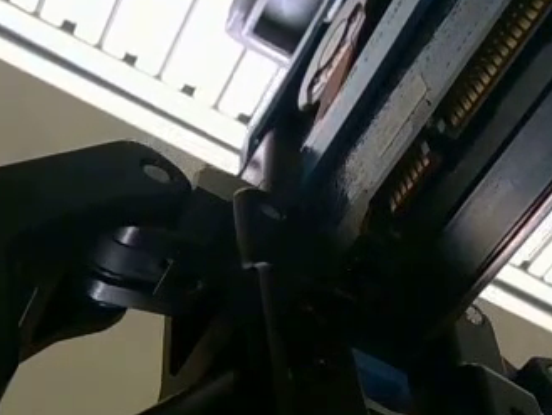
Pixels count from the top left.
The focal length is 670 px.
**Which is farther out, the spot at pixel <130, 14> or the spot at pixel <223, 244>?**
the spot at pixel <130, 14>

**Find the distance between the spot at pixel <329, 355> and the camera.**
8.8 cm

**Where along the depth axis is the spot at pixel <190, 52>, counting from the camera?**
42.1 cm

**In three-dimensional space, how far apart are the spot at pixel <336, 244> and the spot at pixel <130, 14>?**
32.9 cm

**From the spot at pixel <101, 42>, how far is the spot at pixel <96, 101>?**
3.9 cm

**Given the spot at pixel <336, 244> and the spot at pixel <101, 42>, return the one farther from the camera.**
the spot at pixel <101, 42>

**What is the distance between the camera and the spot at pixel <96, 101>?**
43.8 cm

